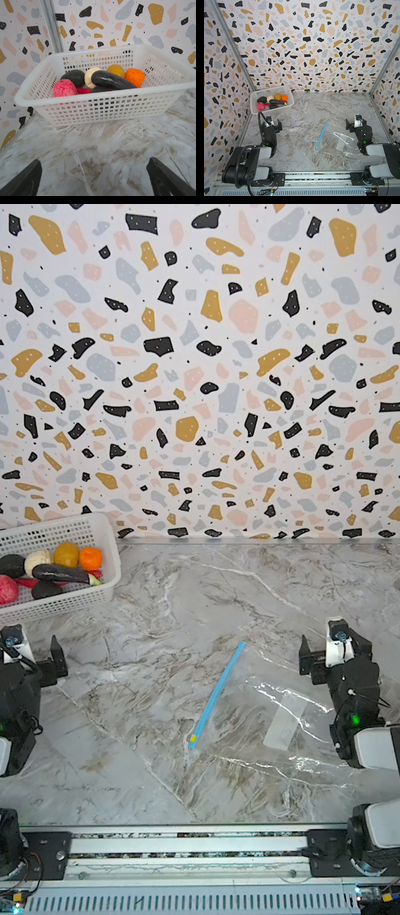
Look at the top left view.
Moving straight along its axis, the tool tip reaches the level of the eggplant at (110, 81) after 8.4in.
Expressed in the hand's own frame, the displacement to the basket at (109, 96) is 1.1in to the right, 0.5in up and 4.3in forward.
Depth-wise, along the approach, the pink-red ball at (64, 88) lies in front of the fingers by 8.8in.
